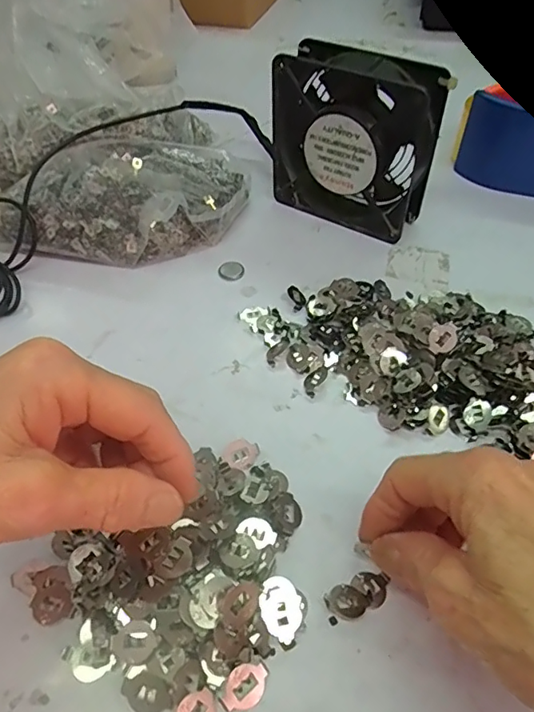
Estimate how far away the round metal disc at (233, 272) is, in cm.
38.8
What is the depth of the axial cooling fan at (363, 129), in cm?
38.8
